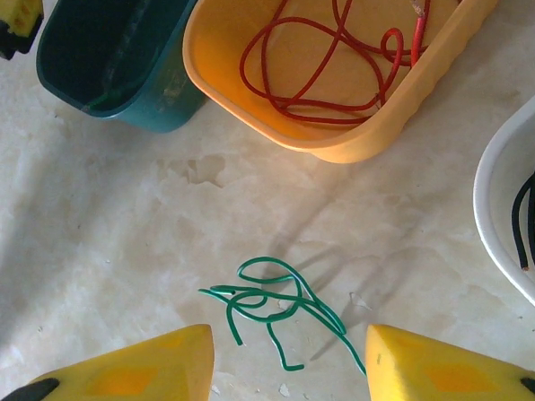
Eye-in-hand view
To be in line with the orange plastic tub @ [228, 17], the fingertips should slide 4.2 centimeters left.
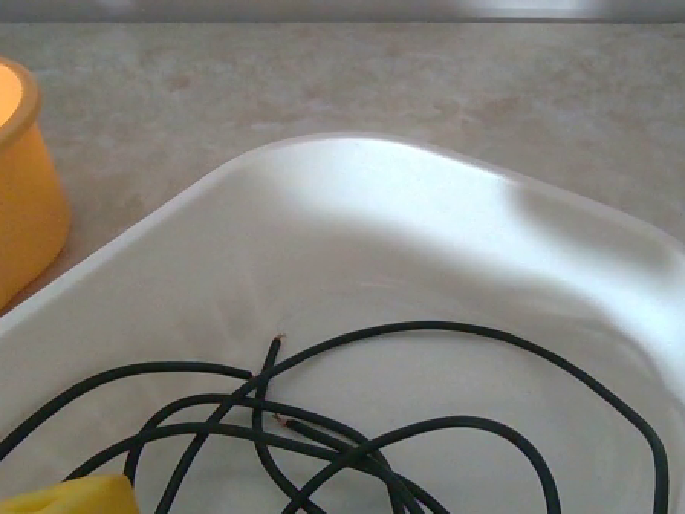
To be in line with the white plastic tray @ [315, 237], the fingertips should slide 4.2 centimeters left.
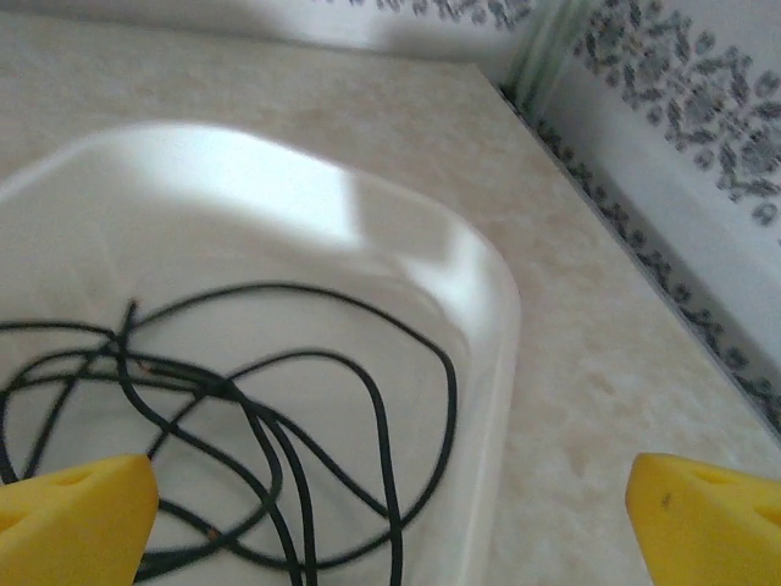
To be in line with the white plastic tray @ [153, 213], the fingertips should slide 10.0 centimeters left.
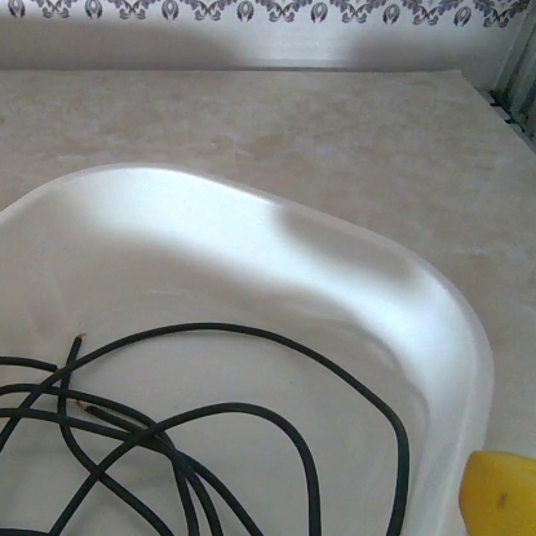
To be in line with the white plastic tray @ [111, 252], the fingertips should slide 4.2 centimeters left.
